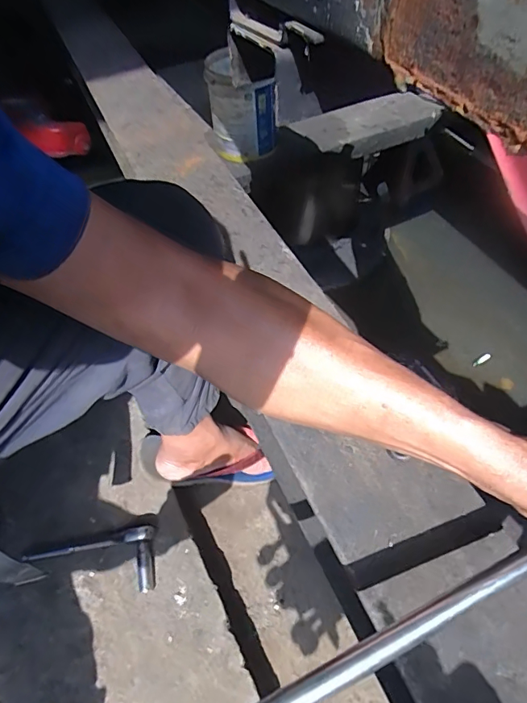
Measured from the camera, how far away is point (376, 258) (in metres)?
1.083

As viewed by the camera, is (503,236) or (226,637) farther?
(503,236)

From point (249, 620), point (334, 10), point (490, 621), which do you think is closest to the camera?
point (334, 10)

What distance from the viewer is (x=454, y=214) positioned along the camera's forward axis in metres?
1.102

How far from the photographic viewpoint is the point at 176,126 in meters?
0.757

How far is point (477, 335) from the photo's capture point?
0.963 m

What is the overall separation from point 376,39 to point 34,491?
28.88 inches

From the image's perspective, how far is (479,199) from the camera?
41.85 inches

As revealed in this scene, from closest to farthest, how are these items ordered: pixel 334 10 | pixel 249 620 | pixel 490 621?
1. pixel 334 10
2. pixel 490 621
3. pixel 249 620

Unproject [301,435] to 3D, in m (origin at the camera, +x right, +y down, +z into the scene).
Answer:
(0.035, 0.077, 0.422)

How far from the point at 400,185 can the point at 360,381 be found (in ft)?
3.384

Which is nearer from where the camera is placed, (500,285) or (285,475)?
(285,475)

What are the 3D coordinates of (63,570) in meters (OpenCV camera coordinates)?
(-0.282, 0.308, 0.646)

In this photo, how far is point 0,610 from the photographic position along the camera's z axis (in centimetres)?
61.6

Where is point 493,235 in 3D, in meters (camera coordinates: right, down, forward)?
(0.512, -0.258, 1.023)

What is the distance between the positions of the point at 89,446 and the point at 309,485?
0.480 meters

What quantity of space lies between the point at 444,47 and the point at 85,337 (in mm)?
286

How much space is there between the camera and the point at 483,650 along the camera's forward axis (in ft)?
1.051

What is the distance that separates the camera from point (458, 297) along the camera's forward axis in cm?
100.9

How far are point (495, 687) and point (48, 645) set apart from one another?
546 mm

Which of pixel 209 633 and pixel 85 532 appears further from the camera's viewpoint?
pixel 85 532

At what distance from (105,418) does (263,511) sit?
30.8cm

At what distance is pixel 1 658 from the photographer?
591 millimetres
